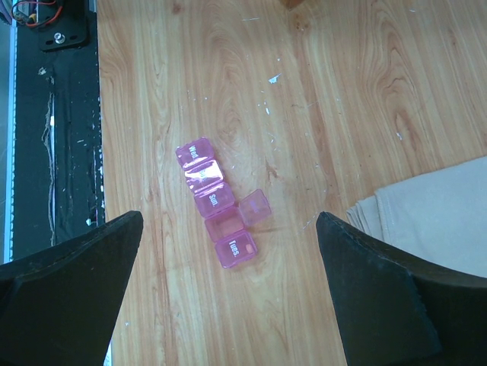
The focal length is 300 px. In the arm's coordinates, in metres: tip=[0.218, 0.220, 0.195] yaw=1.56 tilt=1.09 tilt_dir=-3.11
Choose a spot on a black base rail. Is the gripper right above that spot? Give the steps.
Black base rail: pixel (53, 152)
Going straight down, the gripper lands at: (248, 235)
Gap right in the picture ≈ -0.247 m
Gap up in the picture ≈ 0.103 m
Picture right, in the arm's axes = (cos(yaw), sin(yaw)) = (cos(1.56), sin(1.56)) = (0.011, 1.000)
Picture up, in the arm's axes = (-sin(yaw), cos(yaw)) = (-1.000, 0.011)
Move = gap right * picture right + gap up * picture up = -0.247 * (0.011, 1.000) + 0.103 * (-1.000, 0.011) = (-0.106, -0.246) m
New position = tip + move = (0.218, 0.220) + (-0.106, -0.246) = (0.112, -0.026) m
Length of the move = sqrt((-0.106)^2 + (-0.246)^2) = 0.268 m
Lined up (within 0.02 m)? 0.268 >= 0.02, so no
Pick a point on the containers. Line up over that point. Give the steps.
Containers: pixel (217, 202)
Going straight down, the gripper lands at: (248, 235)
Gap right in the picture ≈ -0.032 m
Gap up in the picture ≈ 0.035 m
Picture right, in the arm's axes = (cos(yaw), sin(yaw)) = (cos(1.56), sin(1.56)) = (0.011, 1.000)
Picture up, in the arm's axes = (-sin(yaw), cos(yaw)) = (-1.000, 0.011)
Move = gap right * picture right + gap up * picture up = -0.032 * (0.011, 1.000) + 0.035 * (-1.000, 0.011) = (-0.035, -0.032) m
New position = tip + move = (0.218, 0.220) + (-0.035, -0.032) = (0.183, 0.188) m
Length of the move = sqrt((-0.035)^2 + (-0.032)^2) = 0.047 m
Lined up to begin with (within 0.02 m)? 0.047 >= 0.02, so no
